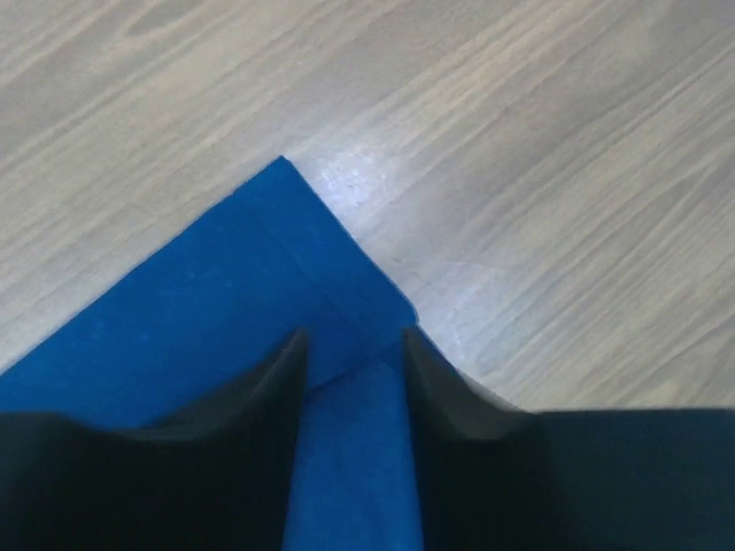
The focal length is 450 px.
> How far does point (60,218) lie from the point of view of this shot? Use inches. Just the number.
7.2
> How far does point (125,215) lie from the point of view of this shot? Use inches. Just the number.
7.4
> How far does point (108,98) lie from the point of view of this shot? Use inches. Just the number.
7.3
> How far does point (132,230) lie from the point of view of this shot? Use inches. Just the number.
7.4
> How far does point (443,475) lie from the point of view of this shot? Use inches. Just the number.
2.6
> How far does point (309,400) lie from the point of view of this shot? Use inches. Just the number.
7.8
